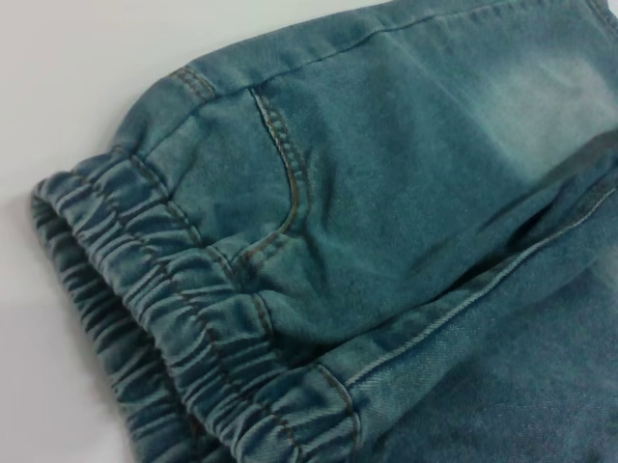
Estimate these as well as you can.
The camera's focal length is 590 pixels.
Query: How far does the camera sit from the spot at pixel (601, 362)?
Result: 29.9 cm.
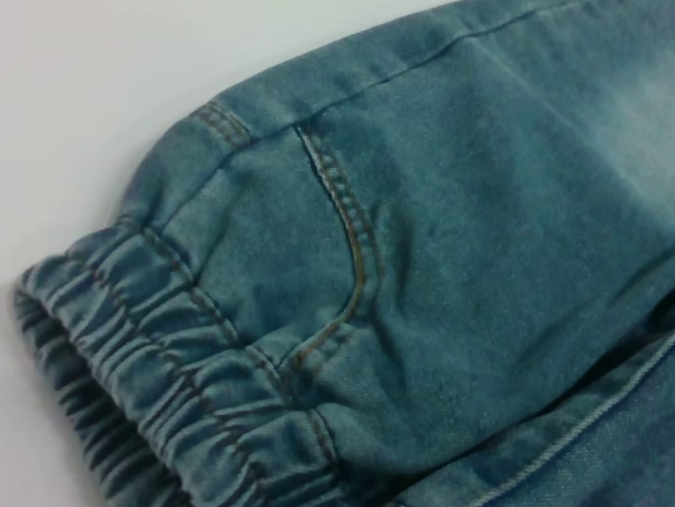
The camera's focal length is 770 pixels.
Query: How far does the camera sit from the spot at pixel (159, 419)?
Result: 20.7 cm.
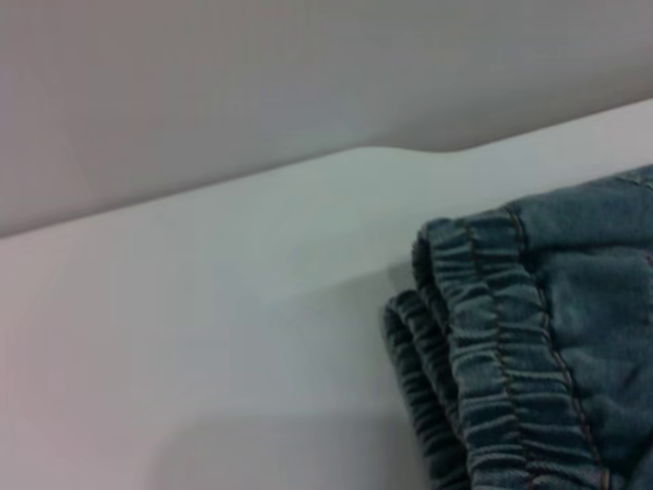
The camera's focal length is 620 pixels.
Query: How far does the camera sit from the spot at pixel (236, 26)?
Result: 27.8 cm.
